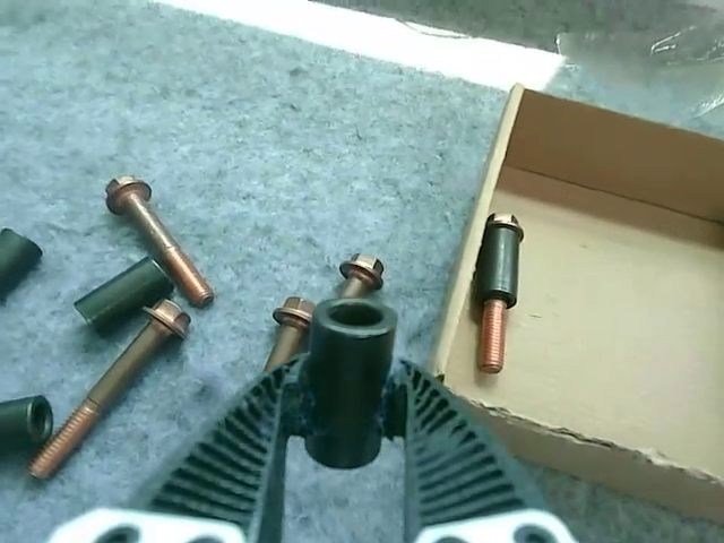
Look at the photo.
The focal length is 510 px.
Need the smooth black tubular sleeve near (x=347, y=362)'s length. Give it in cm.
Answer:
About 3.7 cm.
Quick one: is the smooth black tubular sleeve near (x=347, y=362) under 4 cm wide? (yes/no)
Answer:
Yes.
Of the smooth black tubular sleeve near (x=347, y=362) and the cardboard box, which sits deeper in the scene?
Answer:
The cardboard box.
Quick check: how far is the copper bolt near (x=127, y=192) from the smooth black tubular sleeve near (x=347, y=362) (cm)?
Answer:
About 18.0 cm.
